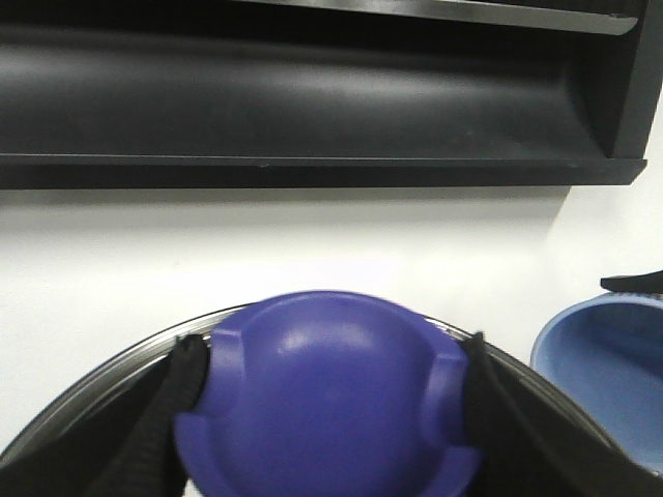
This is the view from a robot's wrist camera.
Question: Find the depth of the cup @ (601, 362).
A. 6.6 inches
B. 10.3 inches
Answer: B

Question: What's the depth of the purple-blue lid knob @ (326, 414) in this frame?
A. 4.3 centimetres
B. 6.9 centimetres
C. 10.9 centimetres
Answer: C

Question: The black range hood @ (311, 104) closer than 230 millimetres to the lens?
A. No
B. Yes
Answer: A

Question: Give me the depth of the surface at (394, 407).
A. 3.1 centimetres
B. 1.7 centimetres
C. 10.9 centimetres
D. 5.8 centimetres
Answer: C

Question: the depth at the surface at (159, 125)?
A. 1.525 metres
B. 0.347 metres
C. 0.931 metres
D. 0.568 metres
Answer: B

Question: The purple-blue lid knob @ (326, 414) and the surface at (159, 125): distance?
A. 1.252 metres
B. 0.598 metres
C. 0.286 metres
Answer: C

